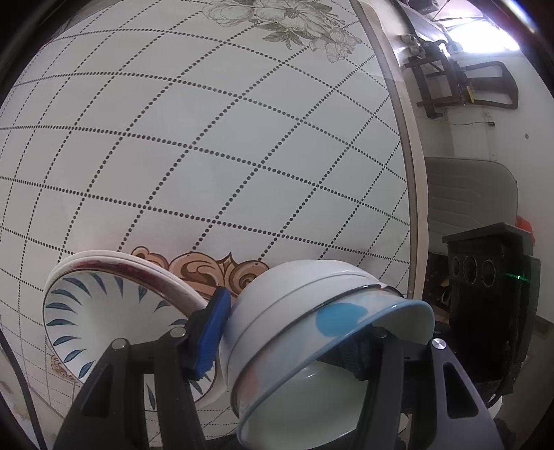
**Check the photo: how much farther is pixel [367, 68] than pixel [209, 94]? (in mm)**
With pixel [209, 94] set to zero depth, pixel [367, 68] sits at 47 mm.

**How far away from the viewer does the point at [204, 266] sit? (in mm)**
The range from the camera to the point at [204, 266] is 182 mm.

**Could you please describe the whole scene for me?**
A table is covered with a pale cloth that has a grid of dark dotted lines, a grey floral design at the top and brown curling shapes lower down. White dishes with blue decoration sit near the bottom, where a black gripper reaches in. Beyond the table's edge on the right, there is a chair and a bright area in the background.

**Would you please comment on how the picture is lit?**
The table is fairly evenly lit, with a very bright patch near the top right corner.

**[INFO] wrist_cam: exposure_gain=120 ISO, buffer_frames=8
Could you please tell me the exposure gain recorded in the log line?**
The recorded exposure gain is 120 ISO.

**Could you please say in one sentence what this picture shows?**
A black gripper is at a stack of white bowls or dishes on a patterned tablecloth, with another dish with blue markings beside it.

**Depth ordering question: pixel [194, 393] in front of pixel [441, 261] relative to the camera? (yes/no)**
yes

